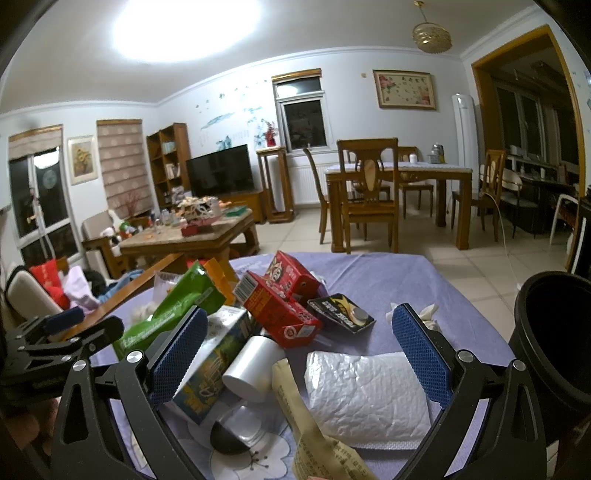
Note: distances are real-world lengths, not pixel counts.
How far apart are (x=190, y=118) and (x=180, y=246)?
3030 millimetres

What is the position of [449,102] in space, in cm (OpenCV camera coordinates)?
(237.7, -227.0, 241.9)

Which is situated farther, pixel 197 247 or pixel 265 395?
pixel 197 247

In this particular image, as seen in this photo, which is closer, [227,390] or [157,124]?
[227,390]

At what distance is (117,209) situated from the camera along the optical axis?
2754mm

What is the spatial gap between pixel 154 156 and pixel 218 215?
2666 mm

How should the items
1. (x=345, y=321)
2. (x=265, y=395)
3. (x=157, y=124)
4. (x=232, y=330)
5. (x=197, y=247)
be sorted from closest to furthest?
1. (x=265, y=395)
2. (x=232, y=330)
3. (x=345, y=321)
4. (x=197, y=247)
5. (x=157, y=124)

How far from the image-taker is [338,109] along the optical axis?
2.95 metres

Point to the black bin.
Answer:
(554, 332)

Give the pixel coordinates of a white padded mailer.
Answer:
(366, 399)

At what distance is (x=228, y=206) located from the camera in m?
2.29

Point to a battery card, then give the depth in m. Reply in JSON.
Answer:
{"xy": [342, 314], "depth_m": 0.227}

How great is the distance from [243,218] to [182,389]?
1975mm

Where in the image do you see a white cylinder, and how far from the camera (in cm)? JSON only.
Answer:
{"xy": [251, 367], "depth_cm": 15.0}

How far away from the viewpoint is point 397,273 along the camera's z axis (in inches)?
12.37

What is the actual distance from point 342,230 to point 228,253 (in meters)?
1.01

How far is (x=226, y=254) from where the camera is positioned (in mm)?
1698

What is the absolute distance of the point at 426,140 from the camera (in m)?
2.79

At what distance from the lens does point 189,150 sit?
11.404ft

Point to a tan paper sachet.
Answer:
[318,436]

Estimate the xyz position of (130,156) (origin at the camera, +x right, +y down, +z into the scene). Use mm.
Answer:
(-2866, -1581, 2937)

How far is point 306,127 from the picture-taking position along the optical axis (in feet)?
10.53
